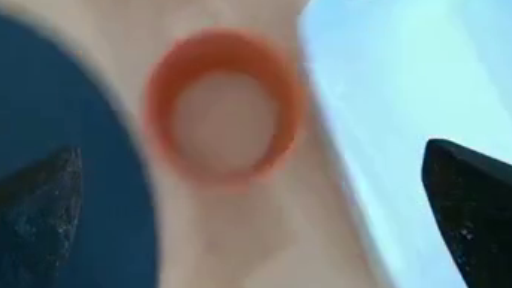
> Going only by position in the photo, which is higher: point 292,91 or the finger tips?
point 292,91
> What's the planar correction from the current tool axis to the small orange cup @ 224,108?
right 0.008 m, then down 0.073 m
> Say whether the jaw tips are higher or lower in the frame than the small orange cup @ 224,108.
lower
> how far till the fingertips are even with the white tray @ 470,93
approximately 0.218 m
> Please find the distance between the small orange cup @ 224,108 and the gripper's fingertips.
approximately 0.231 m
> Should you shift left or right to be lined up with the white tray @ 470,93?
right
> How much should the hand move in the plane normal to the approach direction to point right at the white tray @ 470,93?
right 0.179 m, then down 0.062 m
